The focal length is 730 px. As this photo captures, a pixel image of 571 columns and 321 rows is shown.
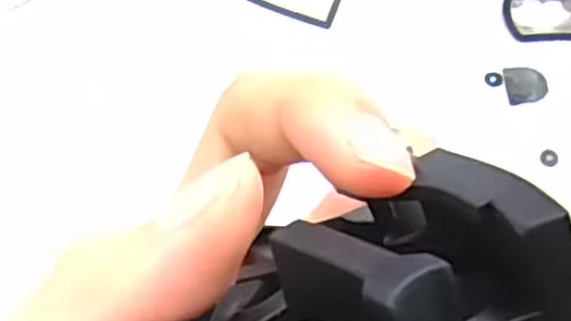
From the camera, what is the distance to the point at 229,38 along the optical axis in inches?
7.81

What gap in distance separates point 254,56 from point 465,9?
61mm

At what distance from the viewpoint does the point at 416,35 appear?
203 millimetres

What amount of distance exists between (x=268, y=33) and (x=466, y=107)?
56 mm

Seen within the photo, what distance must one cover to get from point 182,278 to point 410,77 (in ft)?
0.420

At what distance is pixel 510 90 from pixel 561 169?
24mm

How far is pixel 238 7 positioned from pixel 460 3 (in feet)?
0.204

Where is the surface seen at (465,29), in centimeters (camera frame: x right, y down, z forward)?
(5.0, -3.6, 20.4)

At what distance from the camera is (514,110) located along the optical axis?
195 millimetres

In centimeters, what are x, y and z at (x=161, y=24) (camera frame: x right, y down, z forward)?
(-3.3, -3.7, 19.7)

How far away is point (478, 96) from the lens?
196 millimetres

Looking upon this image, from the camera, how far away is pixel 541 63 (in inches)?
7.88

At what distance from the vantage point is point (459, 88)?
0.197 meters

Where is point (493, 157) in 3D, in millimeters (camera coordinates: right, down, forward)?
(53, -1, 190)

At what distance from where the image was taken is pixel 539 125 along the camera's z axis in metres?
0.193

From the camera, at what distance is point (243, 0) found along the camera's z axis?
20.4 cm

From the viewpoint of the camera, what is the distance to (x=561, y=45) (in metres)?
0.203
